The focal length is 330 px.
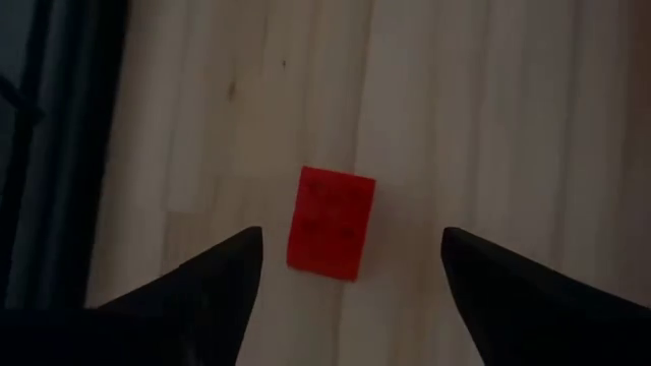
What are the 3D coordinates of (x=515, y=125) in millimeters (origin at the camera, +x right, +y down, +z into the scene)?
(85, -27, 148)

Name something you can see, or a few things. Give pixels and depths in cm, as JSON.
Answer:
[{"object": "red block", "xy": [331, 223], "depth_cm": 13.6}]

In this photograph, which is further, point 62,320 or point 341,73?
point 341,73

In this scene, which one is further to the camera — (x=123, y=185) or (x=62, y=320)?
(x=123, y=185)

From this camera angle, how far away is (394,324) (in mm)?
148

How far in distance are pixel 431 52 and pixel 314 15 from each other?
2.35 inches

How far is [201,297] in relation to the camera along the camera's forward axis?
0.065 m

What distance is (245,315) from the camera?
90 millimetres

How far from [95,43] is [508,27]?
200mm

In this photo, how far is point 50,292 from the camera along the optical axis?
0.153 m

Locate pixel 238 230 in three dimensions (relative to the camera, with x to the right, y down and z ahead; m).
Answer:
(-0.043, 0.021, 0.159)

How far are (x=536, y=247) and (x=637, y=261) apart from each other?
0.133ft

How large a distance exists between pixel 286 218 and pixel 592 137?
0.142 m

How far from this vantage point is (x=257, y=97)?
162 mm

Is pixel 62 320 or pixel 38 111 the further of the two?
pixel 38 111

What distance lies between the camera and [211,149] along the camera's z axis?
6.43 inches

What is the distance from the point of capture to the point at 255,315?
15.6 centimetres

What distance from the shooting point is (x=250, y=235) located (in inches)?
3.81
